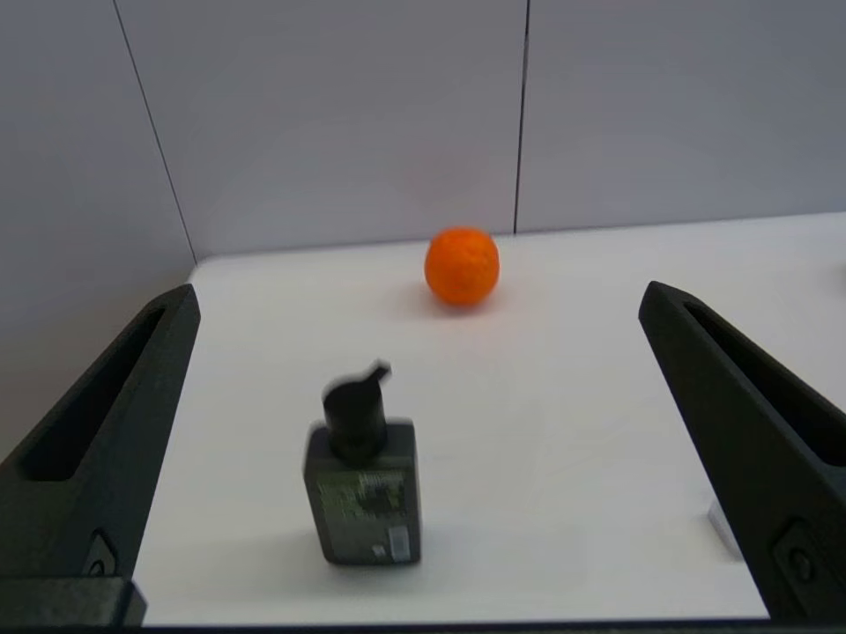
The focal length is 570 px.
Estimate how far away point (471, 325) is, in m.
0.56
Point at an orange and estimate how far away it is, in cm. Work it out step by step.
Position in the image: (460, 265)
Opposite edges: (462, 227), (462, 305)
Apparent size = 305 - 227 = 78 px
Actual size ≈ 7.6 cm
Depth = focal length * actual size / apparent size = 570 * 7.6 / 78 = 55.5 cm
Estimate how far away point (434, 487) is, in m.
0.41
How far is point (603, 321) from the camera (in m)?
0.55
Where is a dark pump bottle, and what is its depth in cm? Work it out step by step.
Position in the image: (362, 478)
Opposite edges: (304, 468), (416, 461)
Apparent size = sqrt((416 - 304)^2 + (468 - 461)^2) = 112 px
Actual size ≈ 6.1 cm
Depth = focal length * actual size / apparent size = 570 * 6.1 / 112 = 31.0 cm
